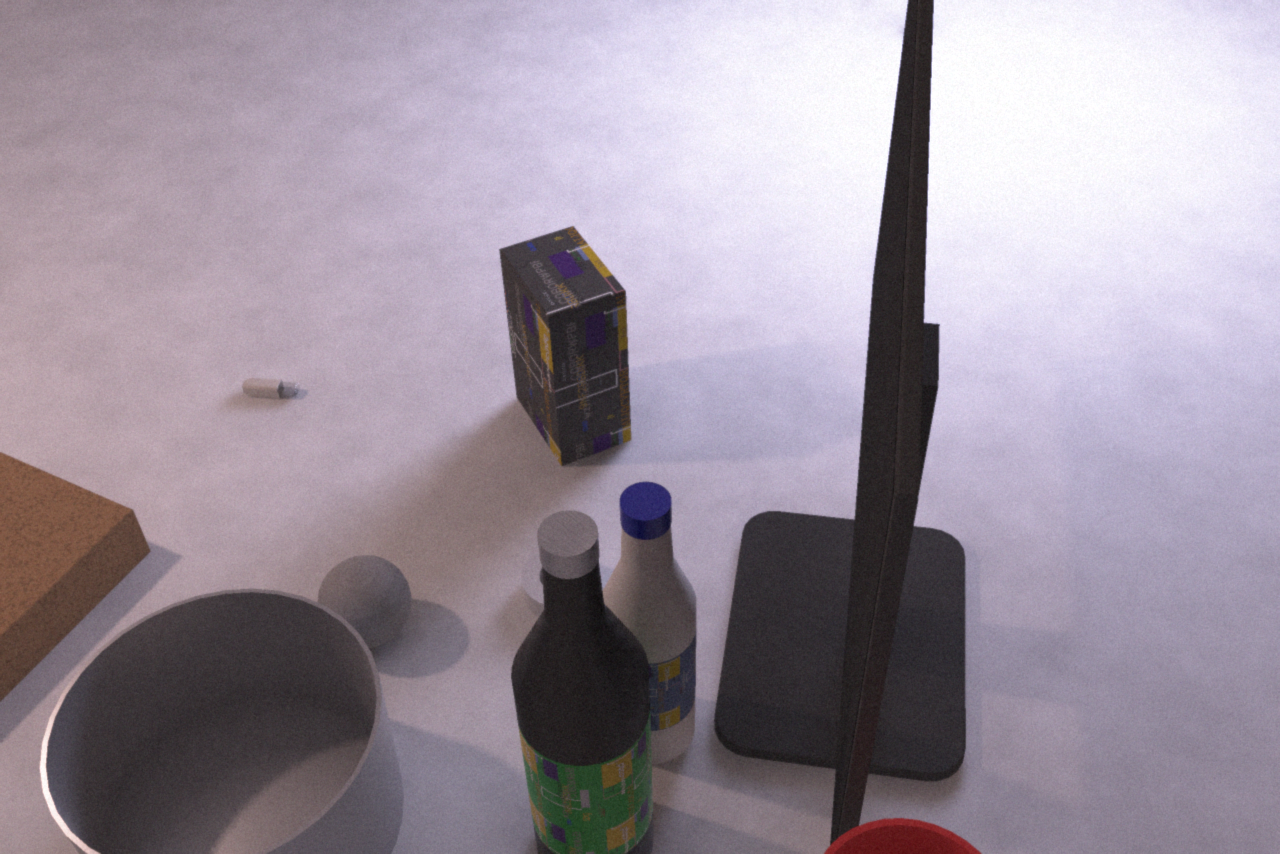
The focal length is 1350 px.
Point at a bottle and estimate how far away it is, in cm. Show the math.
Pixel: (583, 706)
Opposite edges: (512, 685), (648, 680)
Apparent size = √((648 - 512)² + (685 - 680)²) = 136 px
Physical size ≈ 7.3 cm
Depth = focal length · physical size / apparent size = 1350 · 7.3 / 136 = 72.5 cm
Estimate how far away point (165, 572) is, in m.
1.041
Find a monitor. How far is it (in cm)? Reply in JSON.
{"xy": [813, 552], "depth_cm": 102.8}
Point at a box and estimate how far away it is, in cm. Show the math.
Pixel: (568, 343)
Opposite edges: (557, 231), (584, 457)
Apparent size = √((584 - 557)² + (457 - 231)²) = 228 px
Physical size ≈ 18.6 cm
Depth = focal length · physical size / apparent size = 1350 · 18.6 / 228 = 110.1 cm
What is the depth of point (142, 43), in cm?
163.3
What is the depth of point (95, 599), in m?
1.015
